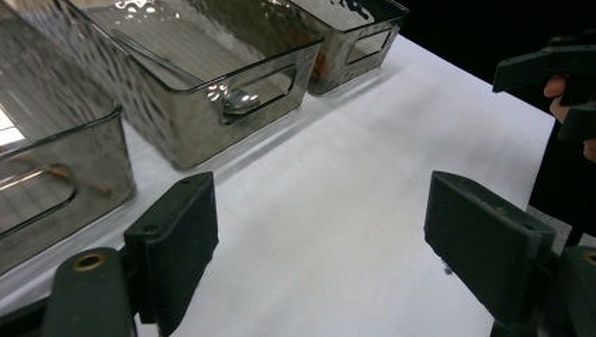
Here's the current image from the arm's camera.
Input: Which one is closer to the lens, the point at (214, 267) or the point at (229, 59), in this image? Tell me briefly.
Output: The point at (214, 267) is nearer the lens.
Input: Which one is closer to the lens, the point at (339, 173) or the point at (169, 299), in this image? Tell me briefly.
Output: The point at (169, 299) is nearer the lens.
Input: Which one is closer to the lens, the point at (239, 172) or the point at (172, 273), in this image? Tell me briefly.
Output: The point at (172, 273) is nearer the lens.
